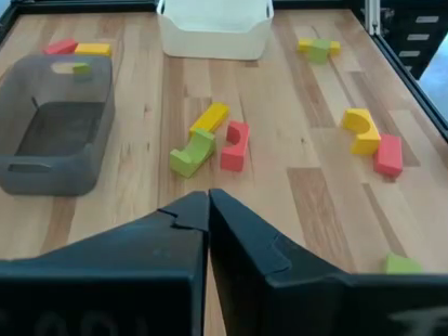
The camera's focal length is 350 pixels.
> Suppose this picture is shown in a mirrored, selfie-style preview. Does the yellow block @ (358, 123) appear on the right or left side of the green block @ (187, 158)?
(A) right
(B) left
(B) left
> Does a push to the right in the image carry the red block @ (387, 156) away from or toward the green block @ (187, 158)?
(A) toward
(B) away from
(B) away from
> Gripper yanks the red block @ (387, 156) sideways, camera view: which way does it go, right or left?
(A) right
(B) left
(B) left
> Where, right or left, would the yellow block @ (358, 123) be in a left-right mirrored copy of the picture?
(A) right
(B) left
(B) left
